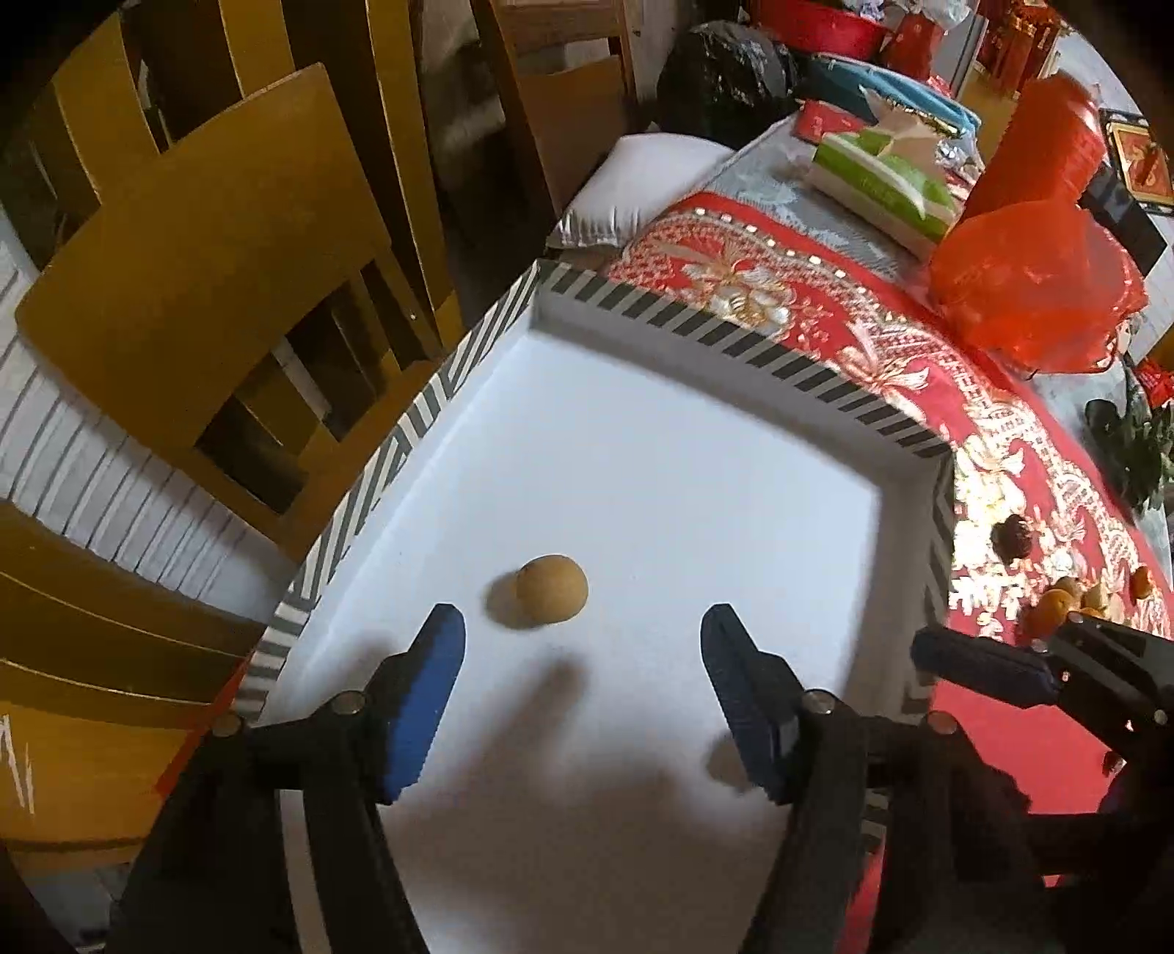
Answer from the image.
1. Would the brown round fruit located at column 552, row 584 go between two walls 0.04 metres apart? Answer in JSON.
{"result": true}
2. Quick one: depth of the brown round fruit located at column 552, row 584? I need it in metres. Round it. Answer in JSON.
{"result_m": 0.15}
